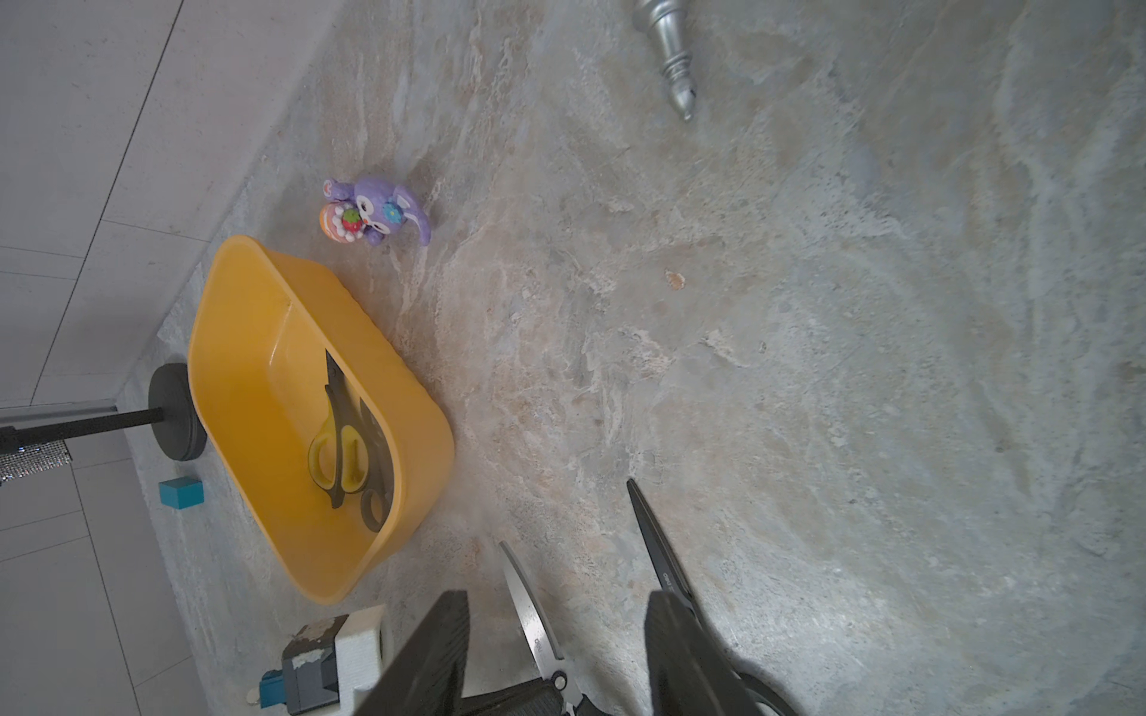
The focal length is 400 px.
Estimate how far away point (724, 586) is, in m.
0.221
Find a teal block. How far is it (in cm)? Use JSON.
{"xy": [181, 493], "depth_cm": 49.9}
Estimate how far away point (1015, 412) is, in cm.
16.2
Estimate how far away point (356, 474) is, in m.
0.348
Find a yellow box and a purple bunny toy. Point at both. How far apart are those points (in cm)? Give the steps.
Yellow box: pixel (280, 314), depth ≈ 36.6 cm
Purple bunny toy: pixel (384, 202), depth ≈ 27.4 cm
Gap across the image ≈ 14.5 cm
Depth gap = 36.6 − 27.4 = 9.2 cm
Total distance = √(gap across the image² + depth gap²) = √(14.5² + 9.2²) = 17.2 cm
